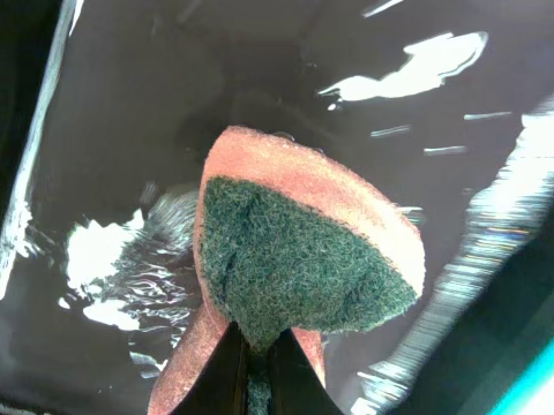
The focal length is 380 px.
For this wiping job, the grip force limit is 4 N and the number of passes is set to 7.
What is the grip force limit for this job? 4 N
In three-dimensional space, how far apart are the sponge located at (308, 249) and the black tray located at (152, 93), in inches? Roughly is fine. Digits only. 3
From the camera, how far is the sponge located at (308, 249), in inches? Roughly is fine. Digits only. 3
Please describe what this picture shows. The picture shows a dark gripper pinching a folded green and orange-pink sponge above a dark, shiny surface marked with white patches and streaks.
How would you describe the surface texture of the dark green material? It has a rough, fibrous texture.
Determine whether the black tray located at (152, 93) is located at a distance greater than 8.7 inches from the camera. Return a boolean. False
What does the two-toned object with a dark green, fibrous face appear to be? It appears to be a scouring sponge.
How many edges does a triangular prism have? Nine edges
